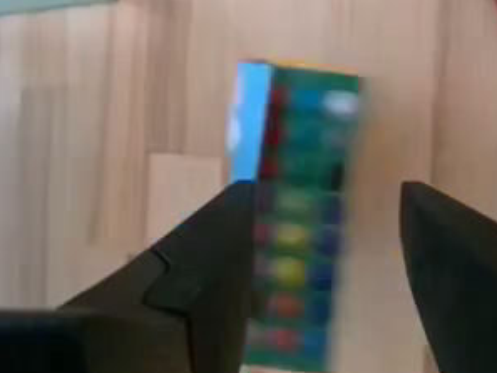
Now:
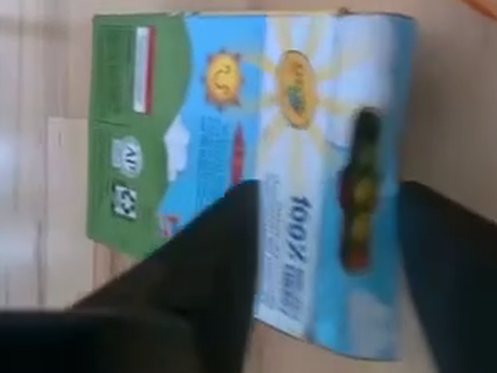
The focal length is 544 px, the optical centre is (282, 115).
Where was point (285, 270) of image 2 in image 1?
out of view
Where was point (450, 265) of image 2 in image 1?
on the gripper
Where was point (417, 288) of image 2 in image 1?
on the gripper
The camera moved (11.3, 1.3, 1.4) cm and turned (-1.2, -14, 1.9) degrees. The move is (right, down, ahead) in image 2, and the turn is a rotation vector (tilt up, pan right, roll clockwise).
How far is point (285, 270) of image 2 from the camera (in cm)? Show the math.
Same point in image 1: out of view, so can't triangulate
Depth ≈ 10.7 cm
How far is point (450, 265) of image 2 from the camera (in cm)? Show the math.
Same point in image 1: it moves with the camera, so can't triangulate
Depth ≈ 7.9 cm
